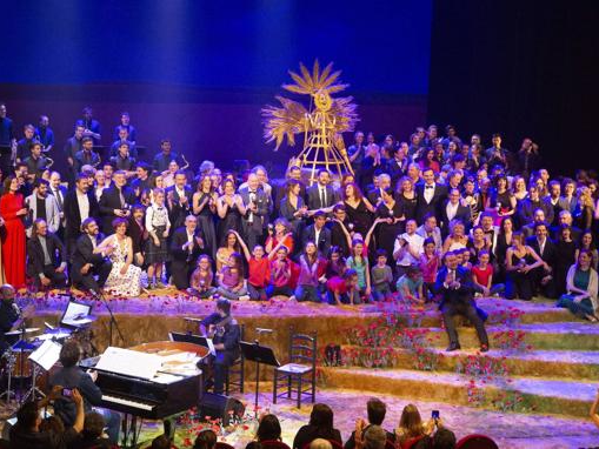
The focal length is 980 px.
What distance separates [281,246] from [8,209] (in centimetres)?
292

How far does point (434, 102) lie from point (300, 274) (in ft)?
23.7

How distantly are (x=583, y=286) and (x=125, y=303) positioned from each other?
5099 millimetres

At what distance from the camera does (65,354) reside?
688 centimetres

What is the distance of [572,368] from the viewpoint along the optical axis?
10068 mm

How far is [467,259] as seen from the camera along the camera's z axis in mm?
10652

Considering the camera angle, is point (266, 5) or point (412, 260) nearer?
point (412, 260)

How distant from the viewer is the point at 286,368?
364 inches

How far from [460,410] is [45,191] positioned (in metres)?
4.90

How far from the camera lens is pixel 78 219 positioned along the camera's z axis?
10695mm

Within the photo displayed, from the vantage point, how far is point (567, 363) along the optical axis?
10067 millimetres

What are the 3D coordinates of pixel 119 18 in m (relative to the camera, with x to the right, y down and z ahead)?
(-2.85, -3.27, 15.53)

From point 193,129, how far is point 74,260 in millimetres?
6347

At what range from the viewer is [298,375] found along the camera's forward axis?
923cm

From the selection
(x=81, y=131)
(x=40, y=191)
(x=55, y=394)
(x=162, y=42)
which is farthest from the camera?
(x=162, y=42)

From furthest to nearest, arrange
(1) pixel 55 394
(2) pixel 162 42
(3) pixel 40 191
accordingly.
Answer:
1. (2) pixel 162 42
2. (3) pixel 40 191
3. (1) pixel 55 394

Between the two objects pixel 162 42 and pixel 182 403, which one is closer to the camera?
pixel 182 403

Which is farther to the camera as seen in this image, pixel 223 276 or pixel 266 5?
pixel 266 5

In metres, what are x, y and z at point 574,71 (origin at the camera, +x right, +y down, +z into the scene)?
(4.14, -2.31, 14.84)

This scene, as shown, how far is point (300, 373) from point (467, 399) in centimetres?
174

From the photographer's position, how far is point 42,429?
5.85 m

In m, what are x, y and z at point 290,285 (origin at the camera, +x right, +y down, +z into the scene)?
(-0.10, 0.67, 10.88)

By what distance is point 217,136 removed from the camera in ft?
54.0
